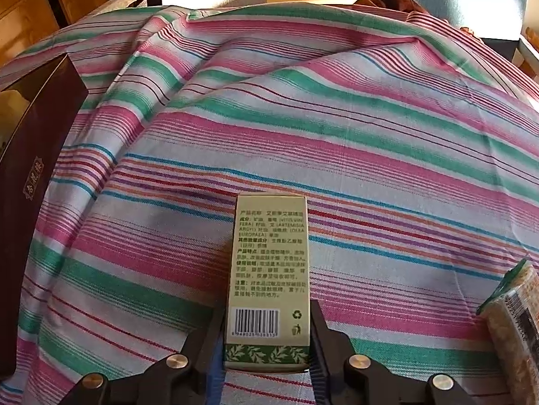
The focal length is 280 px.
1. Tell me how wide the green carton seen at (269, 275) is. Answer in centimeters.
2.9 centimeters.
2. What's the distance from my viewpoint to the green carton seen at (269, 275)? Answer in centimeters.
10.1 centimeters.
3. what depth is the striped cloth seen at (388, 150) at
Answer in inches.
6.8 inches.
